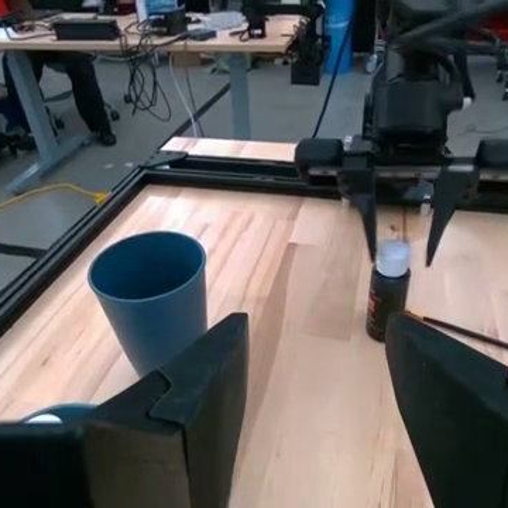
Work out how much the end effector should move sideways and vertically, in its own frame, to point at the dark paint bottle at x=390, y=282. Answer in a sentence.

In the gripper's own frame, pointing the fingers straight at the dark paint bottle at x=390, y=282 calls for a shift of 8.4 centimeters to the right and 9.8 centimeters down.

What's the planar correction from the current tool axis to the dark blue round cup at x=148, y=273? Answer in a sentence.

You'd move 11.8 centimeters to the left and 8.5 centimeters down.

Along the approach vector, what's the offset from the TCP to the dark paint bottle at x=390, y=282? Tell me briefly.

26.5 centimeters more.

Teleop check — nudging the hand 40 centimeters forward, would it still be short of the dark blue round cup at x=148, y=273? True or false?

false

